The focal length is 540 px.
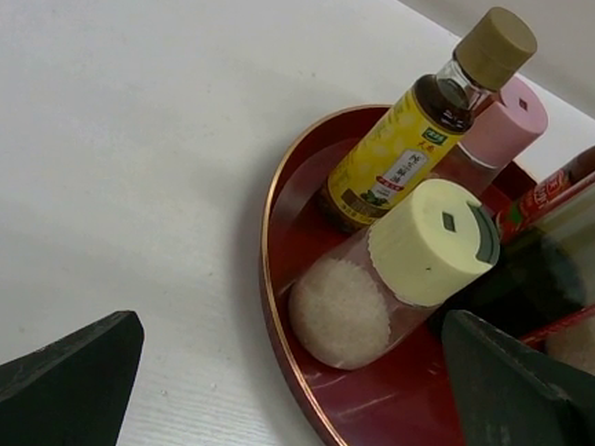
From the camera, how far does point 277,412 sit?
0.263 metres

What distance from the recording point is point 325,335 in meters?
0.269

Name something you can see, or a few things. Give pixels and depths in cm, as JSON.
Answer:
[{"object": "pale-capped bottle", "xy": [427, 241], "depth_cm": 21.2}]

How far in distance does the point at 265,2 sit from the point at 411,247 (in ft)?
0.981

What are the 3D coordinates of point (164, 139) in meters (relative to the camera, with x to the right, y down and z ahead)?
(-0.078, -0.049, 0.321)

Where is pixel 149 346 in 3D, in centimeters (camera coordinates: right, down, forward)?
(-7.0, 5.9, 25.3)

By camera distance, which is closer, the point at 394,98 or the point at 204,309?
the point at 204,309

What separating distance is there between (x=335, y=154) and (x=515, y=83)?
0.121 metres

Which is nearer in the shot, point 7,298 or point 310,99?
point 7,298

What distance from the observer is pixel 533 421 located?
0.086 metres

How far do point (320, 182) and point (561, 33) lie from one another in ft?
1.324

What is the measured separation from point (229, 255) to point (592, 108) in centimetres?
55.7

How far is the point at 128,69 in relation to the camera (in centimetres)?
33.8

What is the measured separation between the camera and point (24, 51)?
1.014ft

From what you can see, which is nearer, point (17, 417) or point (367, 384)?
point (17, 417)

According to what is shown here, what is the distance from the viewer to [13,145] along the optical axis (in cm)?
27.6

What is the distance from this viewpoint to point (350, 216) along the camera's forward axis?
0.325 meters

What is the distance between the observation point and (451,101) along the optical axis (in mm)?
263
